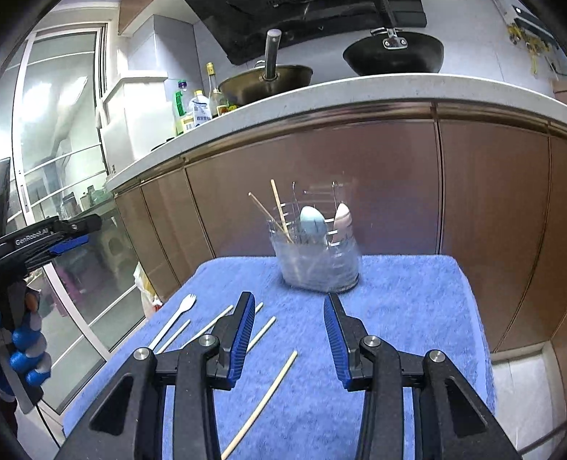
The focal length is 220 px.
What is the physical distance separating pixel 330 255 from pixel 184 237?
0.491 m

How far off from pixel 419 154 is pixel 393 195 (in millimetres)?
90

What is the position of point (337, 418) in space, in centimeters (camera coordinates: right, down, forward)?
(5.4, 19.1, 16.0)

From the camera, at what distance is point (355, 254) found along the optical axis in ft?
1.105

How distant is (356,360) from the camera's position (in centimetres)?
6.7

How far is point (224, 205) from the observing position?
0.522 metres

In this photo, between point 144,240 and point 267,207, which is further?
point 144,240

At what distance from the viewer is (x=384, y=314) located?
0.280m

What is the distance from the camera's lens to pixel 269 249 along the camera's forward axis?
0.528 metres

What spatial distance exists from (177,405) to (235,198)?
1.574 ft

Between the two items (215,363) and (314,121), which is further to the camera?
(314,121)

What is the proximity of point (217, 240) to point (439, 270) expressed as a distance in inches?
20.77

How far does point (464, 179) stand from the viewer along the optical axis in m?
0.292

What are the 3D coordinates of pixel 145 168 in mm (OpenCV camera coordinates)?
(-428, -196, 577)

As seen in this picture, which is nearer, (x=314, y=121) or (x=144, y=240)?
(x=314, y=121)

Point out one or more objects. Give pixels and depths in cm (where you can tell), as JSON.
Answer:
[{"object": "blue spoon", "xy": [312, 220], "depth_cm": 30.7}, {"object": "wire rack", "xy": [316, 262]}, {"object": "white fork", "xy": [172, 319], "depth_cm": 36.6}, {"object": "pink spoon", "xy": [342, 218], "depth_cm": 30.3}, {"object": "blue towel", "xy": [411, 313], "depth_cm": 26.2}]

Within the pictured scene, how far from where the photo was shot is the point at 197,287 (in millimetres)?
469

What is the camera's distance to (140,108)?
0.576 m
